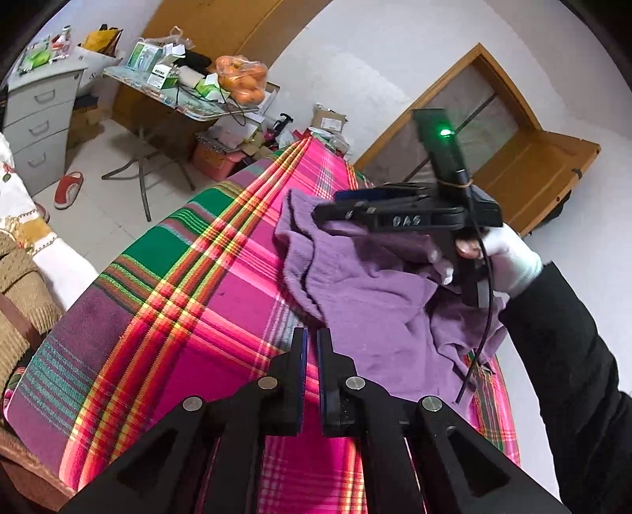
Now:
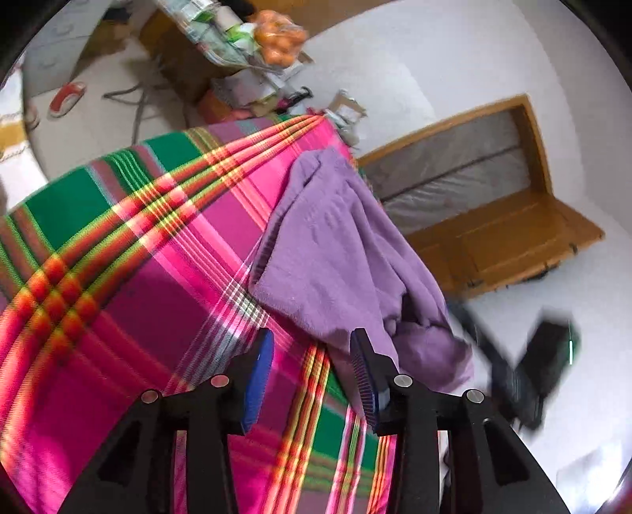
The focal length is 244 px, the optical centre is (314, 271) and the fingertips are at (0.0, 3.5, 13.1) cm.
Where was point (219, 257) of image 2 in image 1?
[271, 263]
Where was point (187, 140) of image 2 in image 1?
[219, 192]
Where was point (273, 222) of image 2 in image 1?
[299, 230]
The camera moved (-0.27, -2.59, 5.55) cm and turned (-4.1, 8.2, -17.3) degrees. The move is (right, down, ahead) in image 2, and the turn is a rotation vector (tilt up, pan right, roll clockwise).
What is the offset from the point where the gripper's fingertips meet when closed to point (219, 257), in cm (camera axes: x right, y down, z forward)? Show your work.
In image 1: (271, 263)
Lens distortion: small
Without the rotation = (271, 263) rotated by (4.1, -8.2, 17.3) degrees = (241, 227)
Disparity in y = 227 - 257 = -30 px
Pixels from centre = 227 - 271 = -44 px
Depth = (focal length * move down - pixels from centre * move ahead) / disparity = (244 * (-2.59) - (-44) * 5.55) / (-30) = (-631.96 - (-244.2)) / (-30) = -387.76 / (-30) = 12.9 cm
Right of the camera ~ -5.3 cm
Down from the camera ~ -0.7 cm
Offset = (right, down, depth) - fingertips = (-5.3, -0.7, 12.9) - (0.0, 3.5, 13.1) = (-5.3, -4.2, -0.2) cm
Between the fingers? no
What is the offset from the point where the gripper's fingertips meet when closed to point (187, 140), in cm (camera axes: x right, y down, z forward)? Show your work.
In image 1: (219, 192)
Lens distortion: too large to triangulate
Depth ~ 12.7 cm
Right of the camera ~ -8.3 cm
Down from the camera ~ -8.5 cm
Offset = (right, down, depth) - fingertips = (-8.3, -8.5, 12.7) - (0.0, 3.5, 13.1) = (-8.3, -12.0, -0.4) cm
Between the fingers? no
